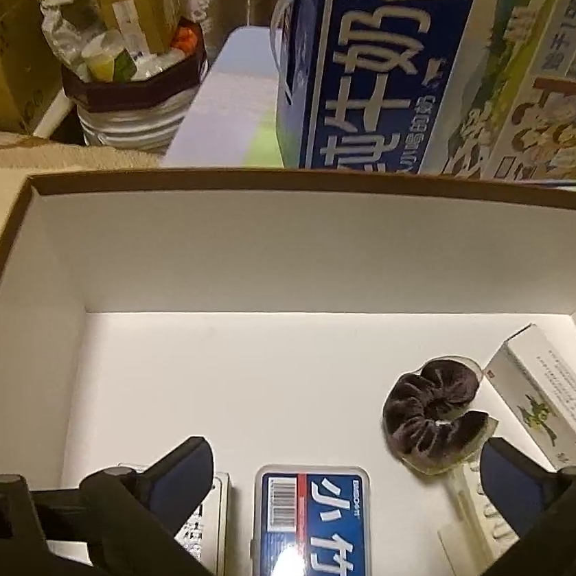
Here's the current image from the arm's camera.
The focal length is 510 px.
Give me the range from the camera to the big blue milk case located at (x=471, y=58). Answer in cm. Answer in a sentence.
The camera sees the big blue milk case located at (x=471, y=58) at a depth of 29.1 cm.
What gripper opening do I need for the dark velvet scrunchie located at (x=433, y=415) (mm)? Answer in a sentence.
The real width of the dark velvet scrunchie located at (x=433, y=415) is roughly 50 mm.
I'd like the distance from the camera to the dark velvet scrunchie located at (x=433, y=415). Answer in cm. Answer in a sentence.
From the lens, the dark velvet scrunchie located at (x=433, y=415) is about 26.6 cm away.
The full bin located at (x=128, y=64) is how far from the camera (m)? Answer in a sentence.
In this image, the depth of the full bin located at (x=128, y=64) is roughly 0.809 m.
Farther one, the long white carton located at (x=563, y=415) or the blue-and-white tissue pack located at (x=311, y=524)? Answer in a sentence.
For the long white carton located at (x=563, y=415) versus the blue-and-white tissue pack located at (x=311, y=524), the deeper object is the long white carton.
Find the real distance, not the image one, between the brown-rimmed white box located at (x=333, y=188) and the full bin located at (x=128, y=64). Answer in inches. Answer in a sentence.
A straight line from the brown-rimmed white box located at (x=333, y=188) to the full bin located at (x=128, y=64) would be 32.2 in long.
